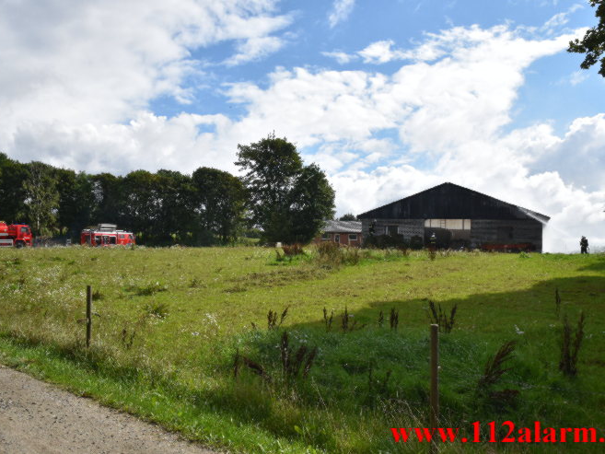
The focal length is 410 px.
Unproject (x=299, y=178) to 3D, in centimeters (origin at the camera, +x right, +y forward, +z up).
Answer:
(-33, 5386, 637)

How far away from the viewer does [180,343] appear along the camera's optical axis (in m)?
9.30

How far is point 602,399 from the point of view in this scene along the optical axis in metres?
6.30

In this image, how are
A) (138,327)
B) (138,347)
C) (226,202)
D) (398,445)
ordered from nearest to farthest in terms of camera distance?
(398,445) < (138,347) < (138,327) < (226,202)

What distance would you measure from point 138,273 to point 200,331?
1190 centimetres

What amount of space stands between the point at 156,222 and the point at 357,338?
6444 cm

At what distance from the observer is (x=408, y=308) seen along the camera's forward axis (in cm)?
1305

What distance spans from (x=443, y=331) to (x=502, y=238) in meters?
34.2

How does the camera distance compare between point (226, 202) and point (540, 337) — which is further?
point (226, 202)

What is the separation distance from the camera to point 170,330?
1090 cm

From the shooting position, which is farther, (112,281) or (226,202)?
(226,202)

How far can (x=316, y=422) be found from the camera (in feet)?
18.4

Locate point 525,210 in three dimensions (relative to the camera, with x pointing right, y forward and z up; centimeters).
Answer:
(2167, 3964, 162)

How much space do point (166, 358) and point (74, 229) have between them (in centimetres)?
6995

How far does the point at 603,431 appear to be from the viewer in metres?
5.55

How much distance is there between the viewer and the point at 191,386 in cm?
684

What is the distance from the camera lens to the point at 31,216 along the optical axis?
57774 mm

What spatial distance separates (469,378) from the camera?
6.59m

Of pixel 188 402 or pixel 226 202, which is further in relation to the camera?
pixel 226 202

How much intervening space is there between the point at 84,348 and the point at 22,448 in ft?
12.7

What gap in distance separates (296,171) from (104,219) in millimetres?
34021

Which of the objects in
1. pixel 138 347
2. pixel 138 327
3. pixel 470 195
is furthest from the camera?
pixel 470 195

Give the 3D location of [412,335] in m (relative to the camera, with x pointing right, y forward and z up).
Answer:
(2.28, 8.52, -2.25)
